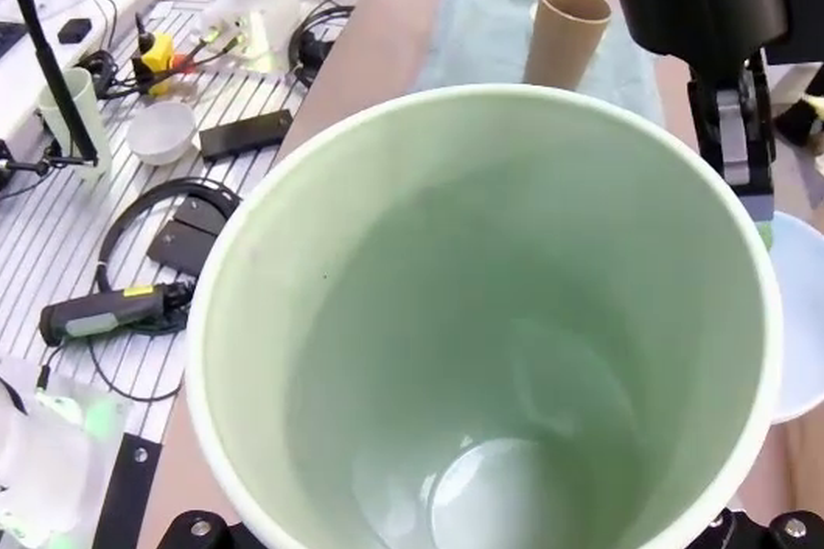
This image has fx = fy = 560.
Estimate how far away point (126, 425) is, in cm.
53.1
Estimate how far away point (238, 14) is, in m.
0.817
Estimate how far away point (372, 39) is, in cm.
73.9
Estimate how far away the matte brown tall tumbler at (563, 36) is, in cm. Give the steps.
Real size ≈ 7.5 cm
Edge pixels: (533, 31), (598, 43)
Size in pixels = √((598 − 533)² + (43 − 31)²) = 66 px
Distance = focal length × real size ÷ size in pixels = 560 × 7.5 ÷ 66 = 63.6 cm
